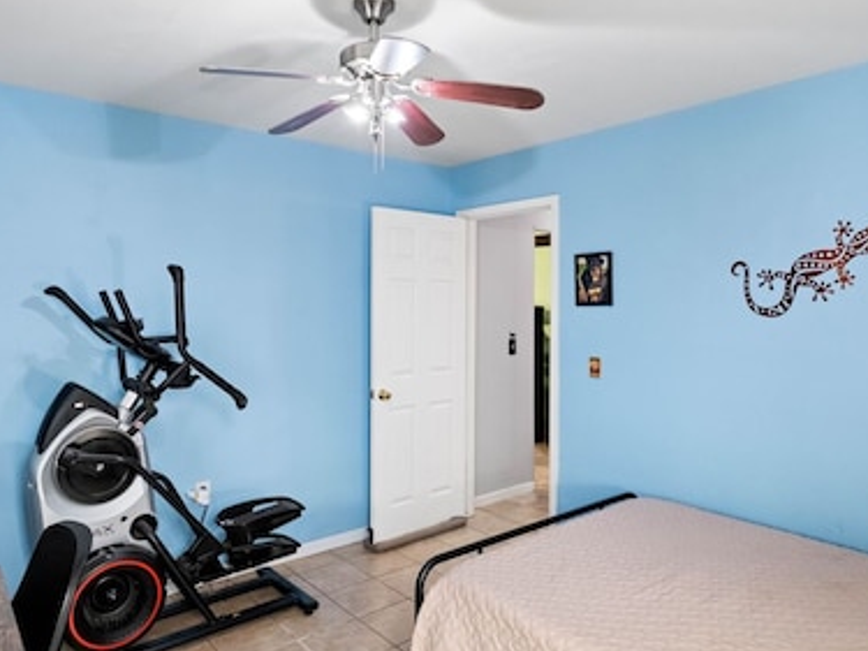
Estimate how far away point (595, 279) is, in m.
3.54
